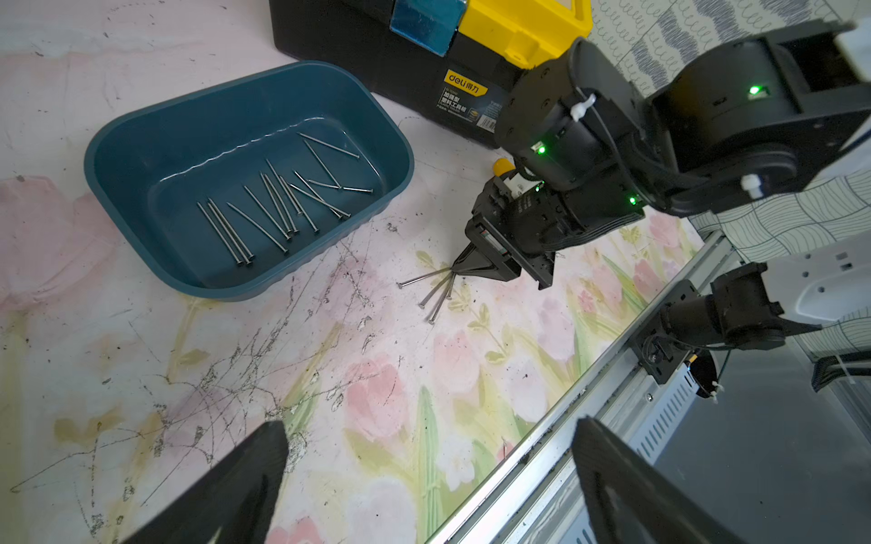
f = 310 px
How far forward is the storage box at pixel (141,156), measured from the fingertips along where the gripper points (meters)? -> 0.21m.
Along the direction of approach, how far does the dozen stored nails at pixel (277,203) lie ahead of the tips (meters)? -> 0.25m.
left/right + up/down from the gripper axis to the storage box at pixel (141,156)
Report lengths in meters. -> 0.24m left and 0.05m up.
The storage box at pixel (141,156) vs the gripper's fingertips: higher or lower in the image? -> Higher.
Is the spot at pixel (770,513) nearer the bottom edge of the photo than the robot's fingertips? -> Yes.
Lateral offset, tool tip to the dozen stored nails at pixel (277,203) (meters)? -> 0.16m left.
